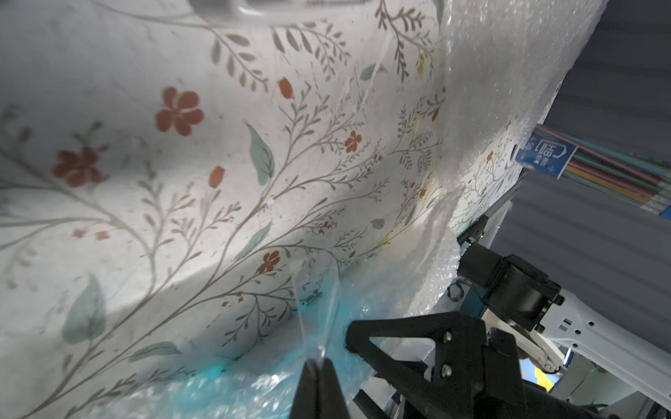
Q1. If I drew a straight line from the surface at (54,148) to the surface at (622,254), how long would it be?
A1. They're about 34.3 inches apart.

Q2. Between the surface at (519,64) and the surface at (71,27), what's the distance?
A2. Straight line: 15.3 inches.

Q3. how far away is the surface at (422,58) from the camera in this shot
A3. 7.6 inches, roughly.

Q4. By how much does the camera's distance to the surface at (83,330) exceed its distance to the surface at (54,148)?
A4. Close to 1.0 inches.

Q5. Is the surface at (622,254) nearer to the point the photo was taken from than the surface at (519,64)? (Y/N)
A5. N

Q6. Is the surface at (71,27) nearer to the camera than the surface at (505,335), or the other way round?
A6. The surface at (71,27), by the look of it.

